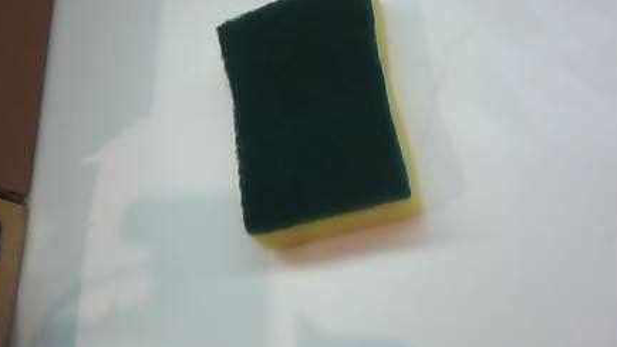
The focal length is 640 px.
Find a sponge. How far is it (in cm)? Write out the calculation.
Location: (324, 161)
Endpoints: (235, 126), (388, 93)
Apparent size = sqrt((388 - 235)**2 + (126 - 93)**2) = 157 px
Physical size ~ 6.7 cm
Depth = focal length * physical size / apparent size = 640 * 6.7 / 157 = 27.3 cm
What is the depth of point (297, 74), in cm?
27.9
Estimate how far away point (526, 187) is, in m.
0.256
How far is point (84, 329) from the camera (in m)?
0.339
